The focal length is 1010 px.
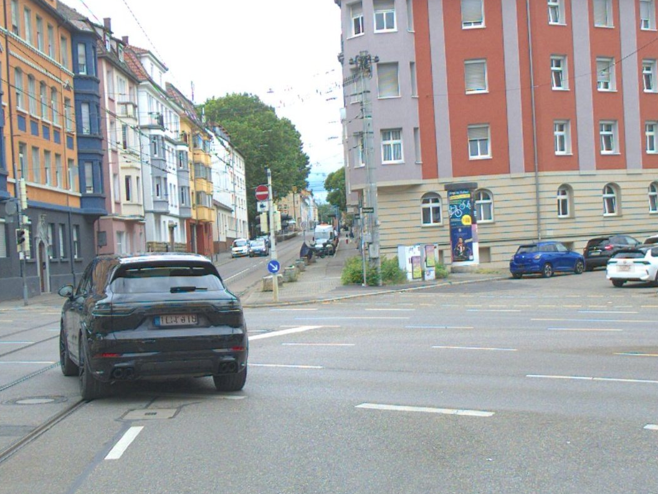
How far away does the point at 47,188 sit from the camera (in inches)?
2022

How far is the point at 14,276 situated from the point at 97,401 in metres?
35.4

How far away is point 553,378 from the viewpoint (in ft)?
42.8

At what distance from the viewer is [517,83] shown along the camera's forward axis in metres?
54.1

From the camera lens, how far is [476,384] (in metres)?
12.5

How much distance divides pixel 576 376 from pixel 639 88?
47.7 m

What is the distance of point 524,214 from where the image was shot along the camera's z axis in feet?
178

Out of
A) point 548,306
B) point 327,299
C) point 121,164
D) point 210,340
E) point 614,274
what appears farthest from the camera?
point 121,164

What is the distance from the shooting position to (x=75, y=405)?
11.5 m

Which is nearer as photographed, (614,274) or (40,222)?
(614,274)

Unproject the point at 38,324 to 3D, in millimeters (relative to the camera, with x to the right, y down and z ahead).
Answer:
(-7901, 1986, 27048)

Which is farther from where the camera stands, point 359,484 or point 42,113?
point 42,113

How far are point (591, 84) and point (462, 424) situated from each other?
4895 cm

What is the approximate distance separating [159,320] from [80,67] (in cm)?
5101

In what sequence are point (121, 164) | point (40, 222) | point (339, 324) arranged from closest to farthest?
1. point (339, 324)
2. point (40, 222)
3. point (121, 164)

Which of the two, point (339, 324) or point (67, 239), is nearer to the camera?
point (339, 324)

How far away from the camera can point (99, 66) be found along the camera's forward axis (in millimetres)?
65744

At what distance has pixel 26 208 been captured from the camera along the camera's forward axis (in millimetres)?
47811

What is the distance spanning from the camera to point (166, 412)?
10555 millimetres

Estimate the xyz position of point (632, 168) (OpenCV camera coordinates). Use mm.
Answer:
(16942, -4150, 57100)

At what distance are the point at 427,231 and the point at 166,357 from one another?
144ft

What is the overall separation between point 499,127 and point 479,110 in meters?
1.36

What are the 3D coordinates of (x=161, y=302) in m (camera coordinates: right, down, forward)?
(-1.85, 0.58, 10.97)
